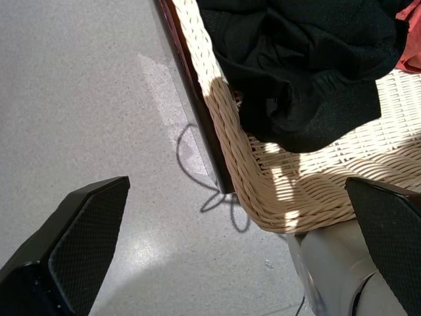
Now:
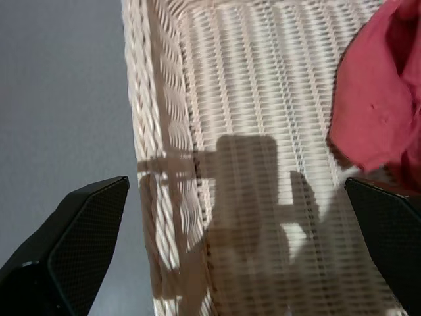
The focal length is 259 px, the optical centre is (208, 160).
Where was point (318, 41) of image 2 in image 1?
out of view
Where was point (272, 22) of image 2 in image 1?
out of view
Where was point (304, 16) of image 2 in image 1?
out of view
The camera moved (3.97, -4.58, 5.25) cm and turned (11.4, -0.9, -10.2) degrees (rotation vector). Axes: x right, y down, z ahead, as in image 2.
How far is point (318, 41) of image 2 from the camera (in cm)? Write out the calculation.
Same point in image 1: out of view, so can't triangulate
Depth by eye ~ 22.2 cm
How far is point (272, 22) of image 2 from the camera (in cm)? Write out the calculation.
Same point in image 1: out of view, so can't triangulate
Depth by eye ~ 22.2 cm
